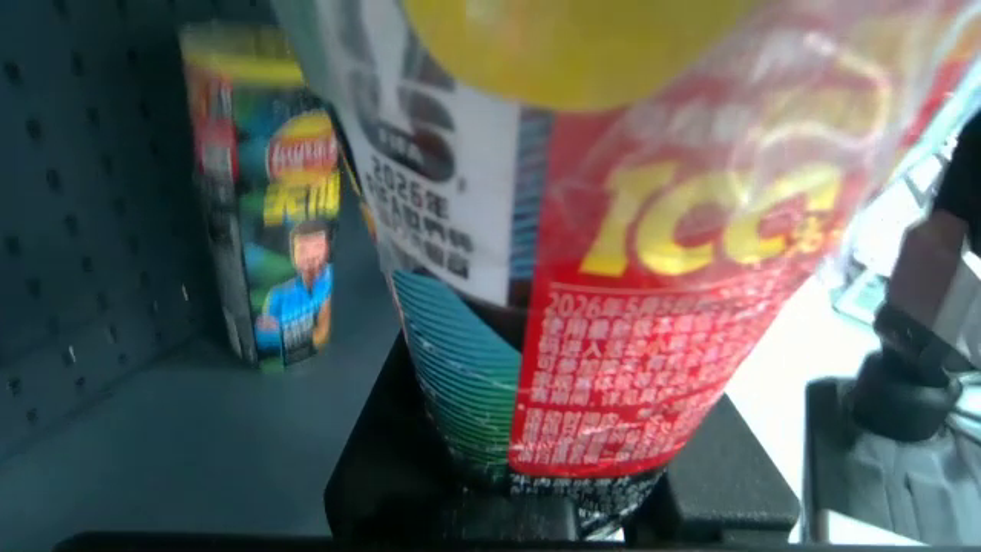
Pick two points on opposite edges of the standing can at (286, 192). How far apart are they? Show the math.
Physical span ≈ 7.3 cm
Edges: (201, 202), (341, 186)
Apparent span = √((341 − 201)² + (202 − 186)²) = 141 px
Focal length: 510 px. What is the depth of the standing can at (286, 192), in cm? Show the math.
Depth = focal length × physical span ÷ apparent span = 510 × 7.3 ÷ 141 = 26.4 cm
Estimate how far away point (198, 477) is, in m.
0.276
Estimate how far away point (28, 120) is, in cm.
21.2
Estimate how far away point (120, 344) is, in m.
0.295
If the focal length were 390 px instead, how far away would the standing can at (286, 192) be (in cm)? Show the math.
Depth = focal length × physical span ÷ apparent span = 390 × 7.3 ÷ 141 = 20.2 cm
